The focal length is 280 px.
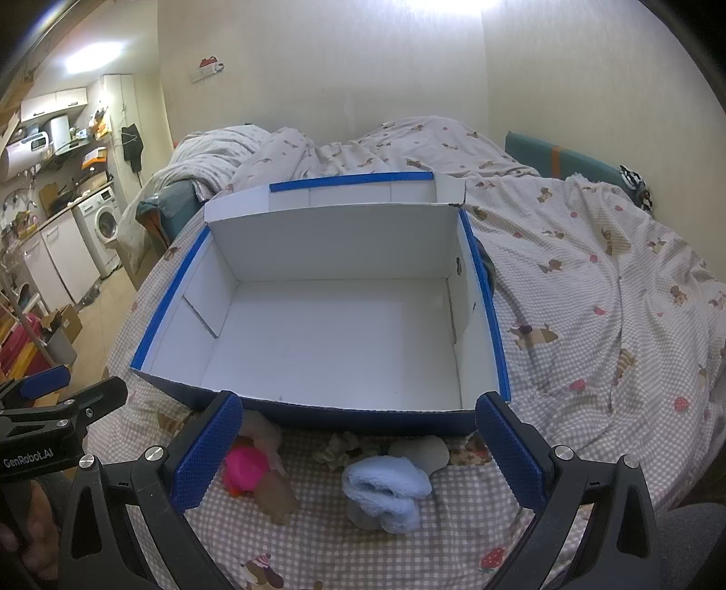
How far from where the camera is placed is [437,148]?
1.09 meters

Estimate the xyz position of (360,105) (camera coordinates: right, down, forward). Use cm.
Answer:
(-0.3, -127.6, 135.6)

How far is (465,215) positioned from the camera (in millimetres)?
282

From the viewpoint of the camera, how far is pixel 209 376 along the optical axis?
1.083 ft

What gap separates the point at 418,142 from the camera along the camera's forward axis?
1107mm

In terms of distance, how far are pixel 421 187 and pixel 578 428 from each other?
47.9 centimetres

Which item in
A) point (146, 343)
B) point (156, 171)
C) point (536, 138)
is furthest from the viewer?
point (156, 171)

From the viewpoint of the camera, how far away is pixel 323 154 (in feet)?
3.92

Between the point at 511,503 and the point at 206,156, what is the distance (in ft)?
3.81

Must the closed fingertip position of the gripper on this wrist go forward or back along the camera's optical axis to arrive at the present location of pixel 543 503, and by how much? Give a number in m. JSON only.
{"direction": "back", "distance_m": 0.080}

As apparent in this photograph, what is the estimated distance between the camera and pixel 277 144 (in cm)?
102.3

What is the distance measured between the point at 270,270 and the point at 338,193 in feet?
0.76

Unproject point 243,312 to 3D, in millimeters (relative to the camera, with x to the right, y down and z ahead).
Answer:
(-175, -3, 391)

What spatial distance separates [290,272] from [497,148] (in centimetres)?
128.1

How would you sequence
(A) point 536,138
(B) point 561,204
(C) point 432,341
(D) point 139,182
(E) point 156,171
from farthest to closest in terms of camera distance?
(E) point 156,171 > (D) point 139,182 > (A) point 536,138 > (B) point 561,204 > (C) point 432,341

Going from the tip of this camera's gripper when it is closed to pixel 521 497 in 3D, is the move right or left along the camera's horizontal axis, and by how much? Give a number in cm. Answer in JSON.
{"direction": "right", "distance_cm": 4.8}

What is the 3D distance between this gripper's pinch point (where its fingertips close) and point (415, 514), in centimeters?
10.8

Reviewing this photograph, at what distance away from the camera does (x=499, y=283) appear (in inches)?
16.12

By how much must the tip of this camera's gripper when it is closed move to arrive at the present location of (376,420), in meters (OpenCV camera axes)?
(0.010, 0.042, 0.069)

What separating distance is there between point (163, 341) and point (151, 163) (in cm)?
368.0

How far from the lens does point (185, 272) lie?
29.4 centimetres

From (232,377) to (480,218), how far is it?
2.117 feet

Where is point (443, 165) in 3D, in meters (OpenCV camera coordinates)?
(0.359, -0.643, 1.046)

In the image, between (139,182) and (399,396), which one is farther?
(139,182)

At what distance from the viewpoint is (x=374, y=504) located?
152mm

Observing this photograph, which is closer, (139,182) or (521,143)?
(521,143)

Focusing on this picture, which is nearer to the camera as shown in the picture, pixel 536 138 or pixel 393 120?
pixel 536 138
